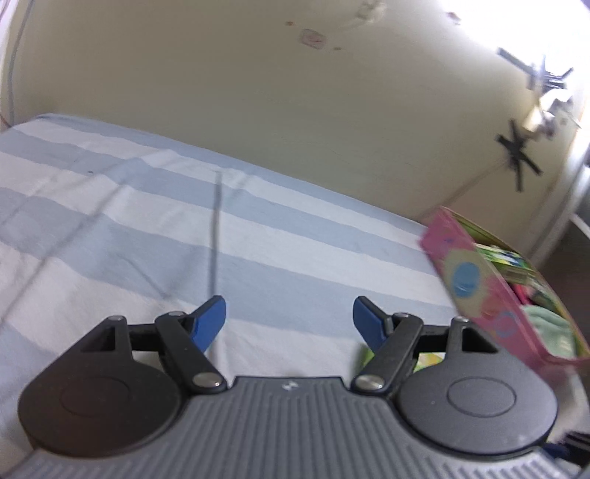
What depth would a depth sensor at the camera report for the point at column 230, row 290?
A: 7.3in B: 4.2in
A
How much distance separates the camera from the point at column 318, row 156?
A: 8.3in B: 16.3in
B
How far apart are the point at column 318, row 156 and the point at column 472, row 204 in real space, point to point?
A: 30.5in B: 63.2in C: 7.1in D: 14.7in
D
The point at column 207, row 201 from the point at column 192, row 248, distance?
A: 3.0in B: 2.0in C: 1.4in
A
